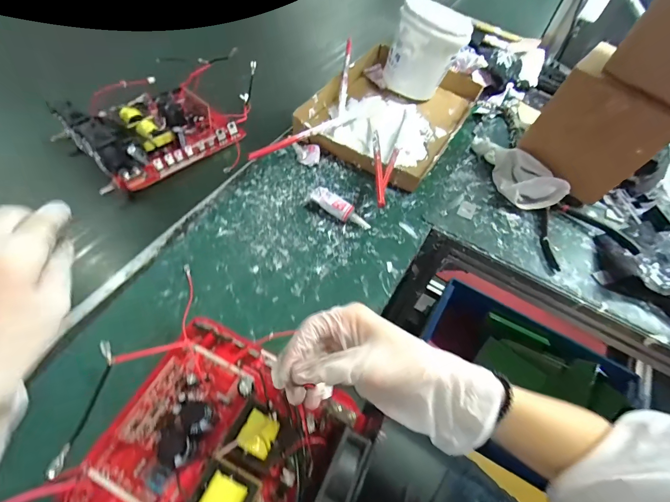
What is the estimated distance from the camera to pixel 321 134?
0.471 meters

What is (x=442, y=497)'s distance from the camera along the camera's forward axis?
0.414 m

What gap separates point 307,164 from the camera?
0.481 meters

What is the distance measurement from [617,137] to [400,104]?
309 millimetres

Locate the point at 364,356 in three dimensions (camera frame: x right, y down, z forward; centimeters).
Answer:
(2.0, 7.1, 21.4)

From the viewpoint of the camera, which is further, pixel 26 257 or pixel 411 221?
pixel 411 221

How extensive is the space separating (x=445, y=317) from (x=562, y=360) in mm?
300

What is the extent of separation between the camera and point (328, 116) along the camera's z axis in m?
0.541

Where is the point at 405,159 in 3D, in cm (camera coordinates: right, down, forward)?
(11.2, -14.5, 50.7)

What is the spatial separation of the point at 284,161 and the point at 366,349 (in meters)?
0.347

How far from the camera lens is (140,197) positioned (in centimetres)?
45.1

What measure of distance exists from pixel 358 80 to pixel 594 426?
0.596 m

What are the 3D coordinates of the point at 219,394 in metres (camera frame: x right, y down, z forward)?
(-0.111, 0.138, 0.308)

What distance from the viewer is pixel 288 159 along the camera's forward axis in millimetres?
488

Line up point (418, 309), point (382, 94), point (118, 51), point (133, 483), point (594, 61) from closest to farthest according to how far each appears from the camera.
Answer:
1. point (133, 483)
2. point (594, 61)
3. point (382, 94)
4. point (118, 51)
5. point (418, 309)

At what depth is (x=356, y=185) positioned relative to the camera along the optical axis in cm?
47.5

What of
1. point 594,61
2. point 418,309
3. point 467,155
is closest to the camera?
point 594,61

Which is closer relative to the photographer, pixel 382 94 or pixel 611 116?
pixel 611 116

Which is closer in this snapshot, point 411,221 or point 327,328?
point 327,328

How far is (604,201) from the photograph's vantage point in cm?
48.3

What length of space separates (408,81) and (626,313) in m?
0.457

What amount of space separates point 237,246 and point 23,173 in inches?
39.34

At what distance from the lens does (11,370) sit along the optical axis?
0.169 meters
